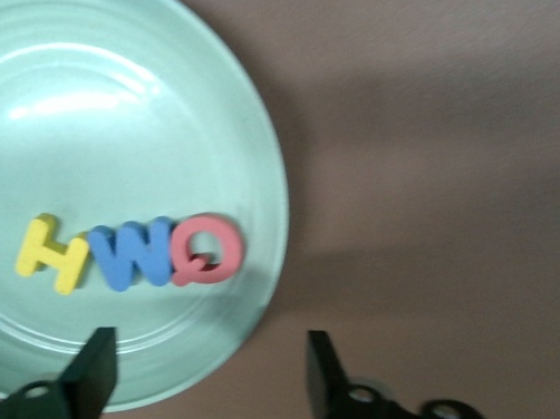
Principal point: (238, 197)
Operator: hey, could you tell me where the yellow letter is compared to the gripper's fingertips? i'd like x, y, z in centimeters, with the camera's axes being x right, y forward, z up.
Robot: (-8.3, 3.8, 3.7)
